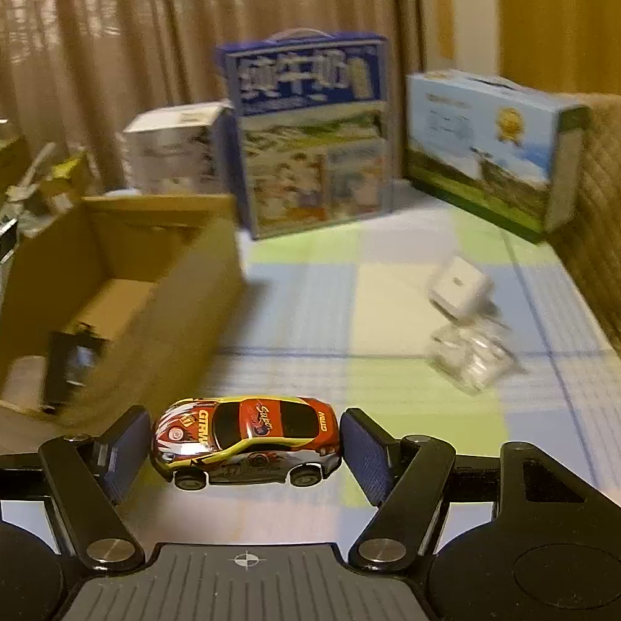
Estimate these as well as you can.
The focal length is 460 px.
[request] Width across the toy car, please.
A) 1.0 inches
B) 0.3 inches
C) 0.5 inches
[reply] A
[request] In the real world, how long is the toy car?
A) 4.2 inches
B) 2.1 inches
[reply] B
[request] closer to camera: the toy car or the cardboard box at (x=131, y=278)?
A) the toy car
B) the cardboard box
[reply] A
